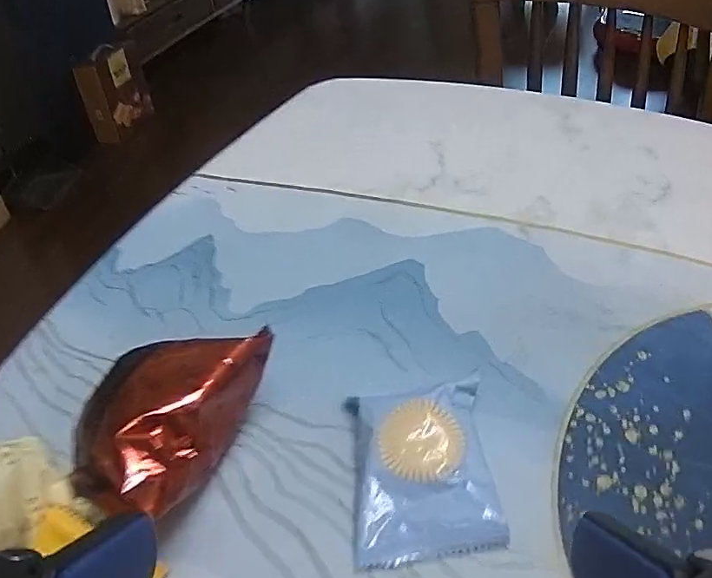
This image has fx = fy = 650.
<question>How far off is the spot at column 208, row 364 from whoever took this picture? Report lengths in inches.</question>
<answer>Its depth is about 10.3 inches.</answer>
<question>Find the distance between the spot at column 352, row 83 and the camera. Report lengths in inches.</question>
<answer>Close to 22.1 inches.</answer>
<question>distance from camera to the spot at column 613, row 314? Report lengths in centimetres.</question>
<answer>Roughly 32.3 centimetres.</answer>
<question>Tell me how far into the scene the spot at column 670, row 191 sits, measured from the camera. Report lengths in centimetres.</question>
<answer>The camera is 39.9 centimetres from the spot at column 670, row 191.</answer>
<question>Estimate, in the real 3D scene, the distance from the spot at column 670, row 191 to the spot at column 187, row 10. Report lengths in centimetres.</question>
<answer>I'd say 254.5 centimetres.</answer>
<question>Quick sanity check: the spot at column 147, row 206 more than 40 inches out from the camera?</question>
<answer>yes</answer>
